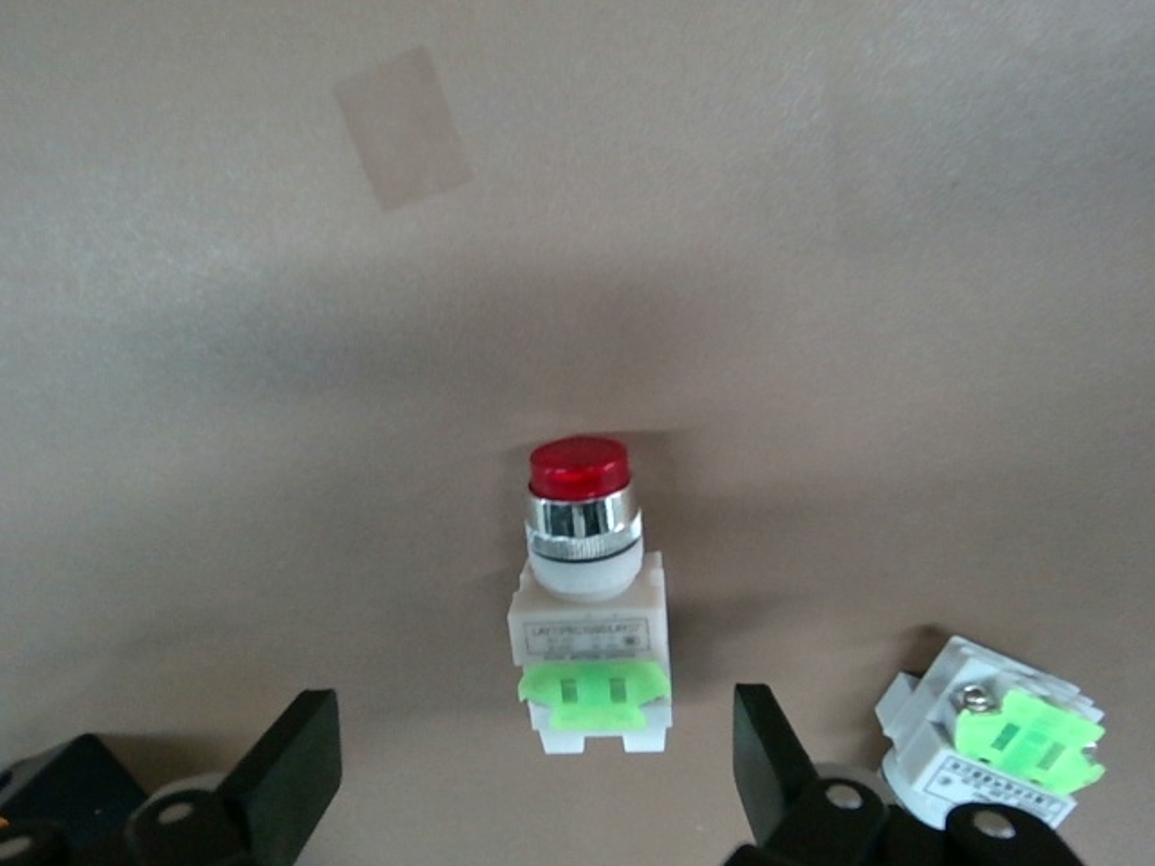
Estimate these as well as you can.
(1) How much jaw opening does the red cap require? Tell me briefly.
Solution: The width of the red cap is 2.2 cm.
